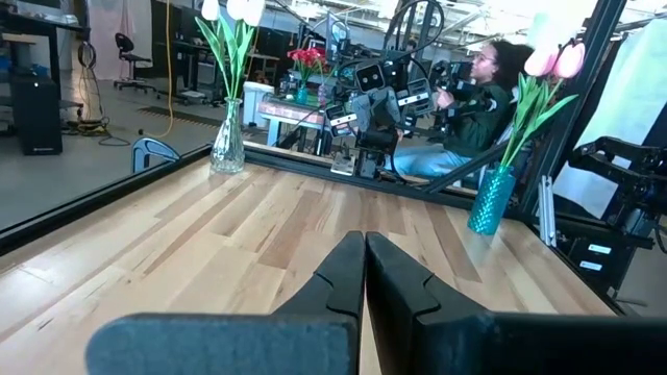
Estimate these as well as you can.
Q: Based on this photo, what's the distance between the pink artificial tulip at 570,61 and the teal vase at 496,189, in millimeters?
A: 230 millimeters
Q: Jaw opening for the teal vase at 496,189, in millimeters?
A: 55 millimeters
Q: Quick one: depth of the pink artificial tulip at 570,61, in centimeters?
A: 49.8 centimeters
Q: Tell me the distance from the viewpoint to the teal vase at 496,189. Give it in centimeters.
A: 61.7 centimeters
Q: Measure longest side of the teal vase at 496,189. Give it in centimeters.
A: 13.2 centimeters
